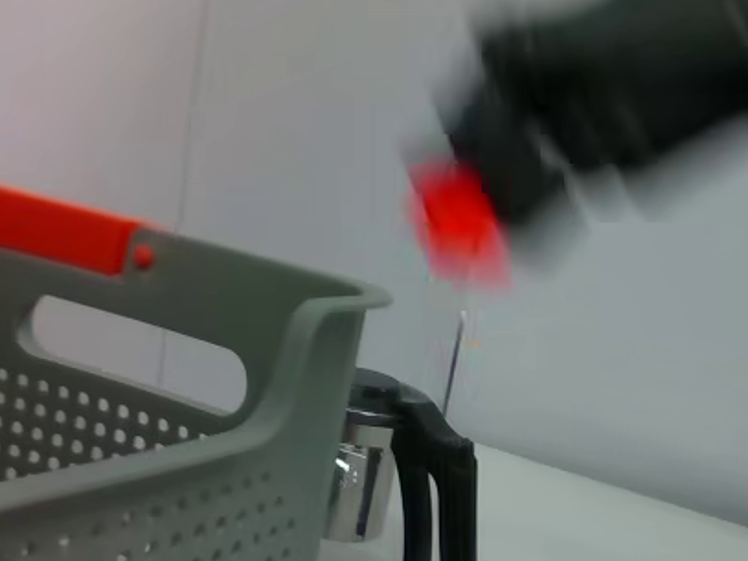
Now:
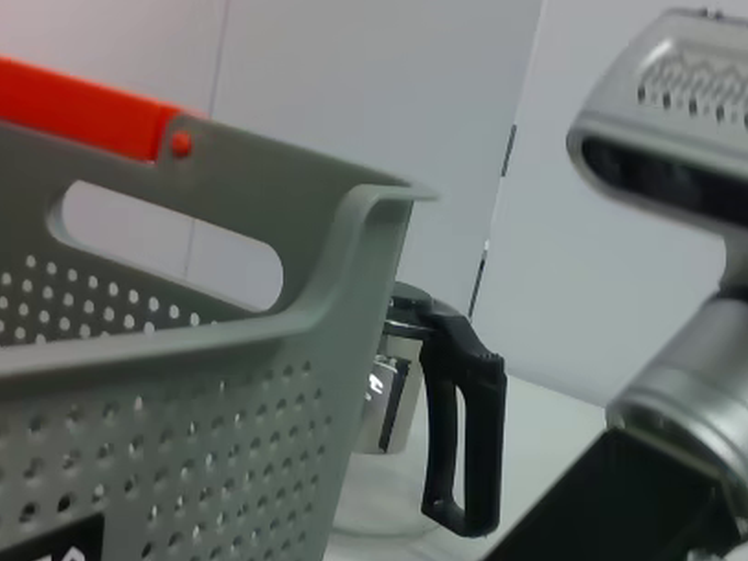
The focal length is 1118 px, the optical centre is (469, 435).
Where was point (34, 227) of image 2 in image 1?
[4, 341]
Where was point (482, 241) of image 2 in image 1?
[457, 312]
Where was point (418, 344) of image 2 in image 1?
[388, 432]
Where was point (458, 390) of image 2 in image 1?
[430, 476]
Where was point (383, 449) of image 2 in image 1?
[360, 536]
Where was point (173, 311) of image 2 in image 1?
[142, 418]
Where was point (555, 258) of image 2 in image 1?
[529, 330]
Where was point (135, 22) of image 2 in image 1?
[101, 135]
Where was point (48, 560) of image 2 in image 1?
out of view
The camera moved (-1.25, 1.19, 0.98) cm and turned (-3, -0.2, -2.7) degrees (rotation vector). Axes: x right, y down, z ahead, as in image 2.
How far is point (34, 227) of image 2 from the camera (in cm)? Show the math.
Same point in image 1: (4, 341)
Lens distortion: small
Without the rotation = (4, 341) rotated by (3, 0.2, 2.7) degrees = (12, 260)
Shift in y = 260 - 227 = 33 px
Pixels from centre = 260 - 435 = -175 px
Depth = (focal length · move down - pixels from centre · move ahead) / shift = (1118 · 1.19 - (-175) · 0.98) / 33 = (1330.42 - (-171.5)) / 33 = 1501.92 / 33 = 45.5 cm
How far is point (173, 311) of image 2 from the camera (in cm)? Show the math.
Same point in image 1: (142, 418)
Lens distortion: small
Without the rotation = (142, 418) rotated by (3, 0.2, 2.7) degrees = (148, 344)
Shift in y = 344 - 311 = 33 px
Pixels from centre = 344 - 435 = -91 px
Depth = (focal length · move down - pixels from centre · move ahead) / shift = (1118 · 1.19 - (-91) · 0.98) / 33 = (1330.42 - (-89.18)) / 33 = 1419.6 / 33 = 43.0 cm
